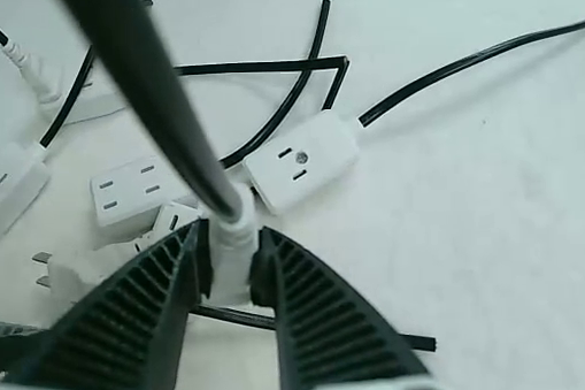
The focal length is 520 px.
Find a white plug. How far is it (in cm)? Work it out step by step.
Pixel: (301, 161)
Endpoints: (289, 133), (324, 185)
Size in pixels = √((324 - 289)² + (185 - 133)²) = 63 px
Real size ≈ 2.9 cm
Distance = focal length · real size / size in pixels = 520 · 2.9 / 63 = 23.9 cm
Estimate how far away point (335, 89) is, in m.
0.263
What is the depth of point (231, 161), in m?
0.264
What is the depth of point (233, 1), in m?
0.319
